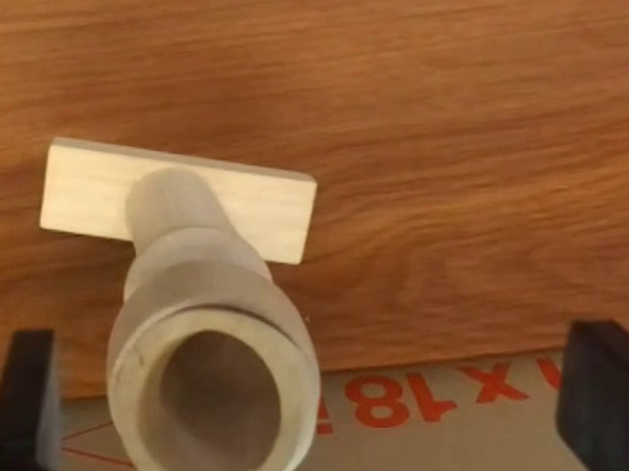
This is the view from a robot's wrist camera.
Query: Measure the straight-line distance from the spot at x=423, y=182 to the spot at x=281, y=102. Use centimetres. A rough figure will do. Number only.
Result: 6
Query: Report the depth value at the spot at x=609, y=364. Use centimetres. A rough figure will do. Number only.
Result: 16
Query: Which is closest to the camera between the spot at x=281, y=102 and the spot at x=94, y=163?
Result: spot at x=94, y=163
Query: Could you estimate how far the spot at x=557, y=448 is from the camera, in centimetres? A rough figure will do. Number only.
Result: 37
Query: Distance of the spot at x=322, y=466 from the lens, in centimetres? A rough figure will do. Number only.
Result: 35
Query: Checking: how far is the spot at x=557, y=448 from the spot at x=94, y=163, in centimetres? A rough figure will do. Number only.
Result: 20
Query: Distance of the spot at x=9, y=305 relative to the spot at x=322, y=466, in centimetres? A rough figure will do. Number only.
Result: 14
